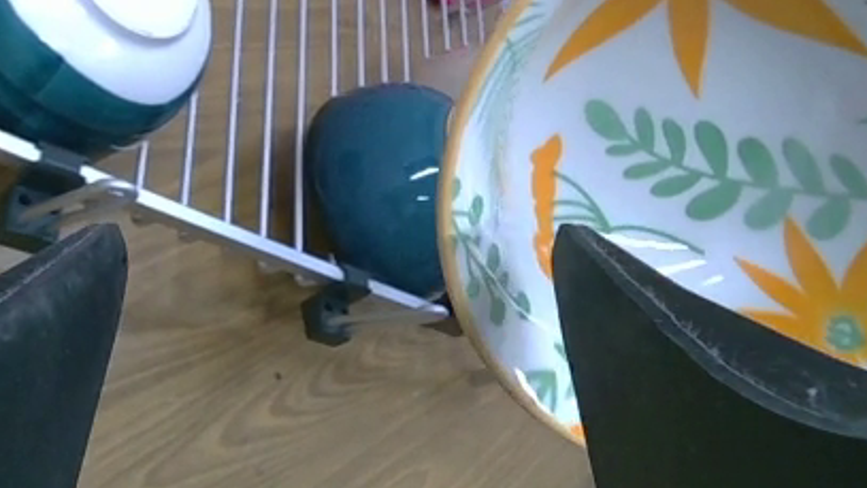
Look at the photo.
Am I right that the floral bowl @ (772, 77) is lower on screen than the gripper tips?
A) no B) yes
A
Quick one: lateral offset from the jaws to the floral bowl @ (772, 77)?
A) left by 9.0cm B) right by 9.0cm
B
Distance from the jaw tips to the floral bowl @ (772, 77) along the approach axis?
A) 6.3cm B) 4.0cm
B
